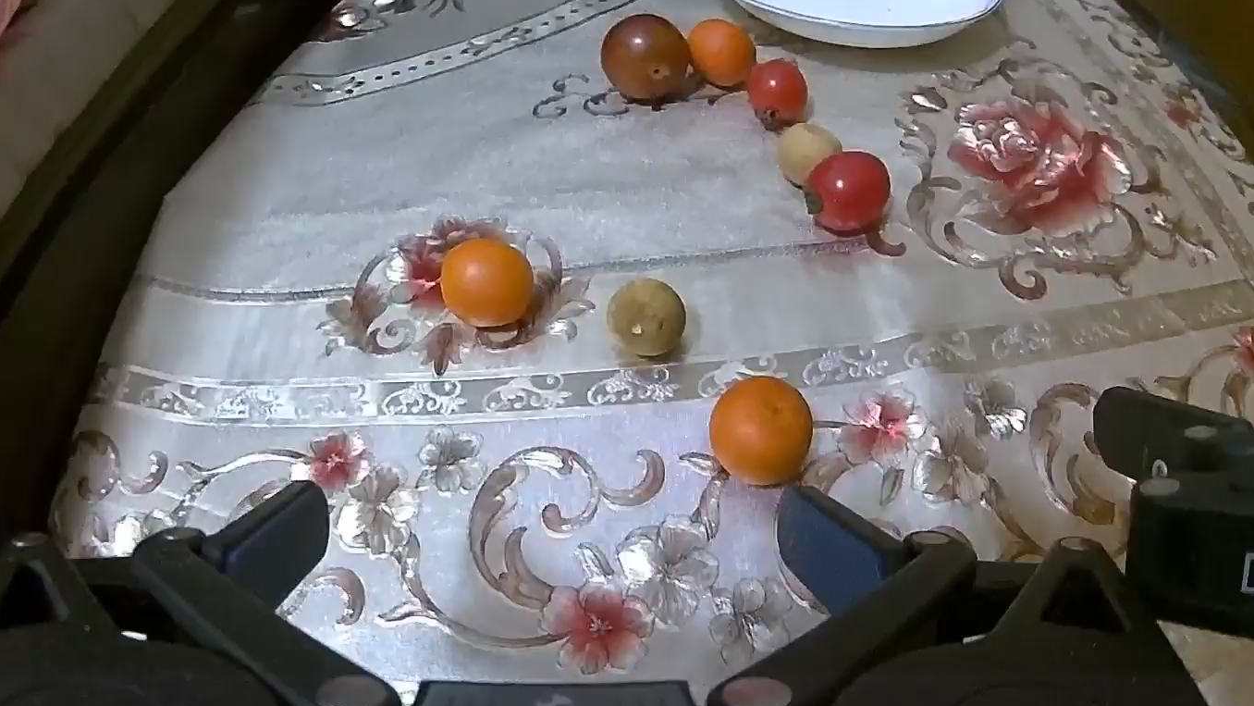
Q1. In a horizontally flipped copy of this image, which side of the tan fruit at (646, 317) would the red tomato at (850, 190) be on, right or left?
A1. Left.

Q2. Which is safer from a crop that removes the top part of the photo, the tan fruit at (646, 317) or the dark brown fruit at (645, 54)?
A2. The tan fruit.

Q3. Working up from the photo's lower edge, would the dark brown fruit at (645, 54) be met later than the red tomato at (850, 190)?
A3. Yes.

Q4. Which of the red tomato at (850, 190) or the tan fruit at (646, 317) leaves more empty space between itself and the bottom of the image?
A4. The red tomato.

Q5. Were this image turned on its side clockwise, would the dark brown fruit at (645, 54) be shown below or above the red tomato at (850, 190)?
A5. Above.

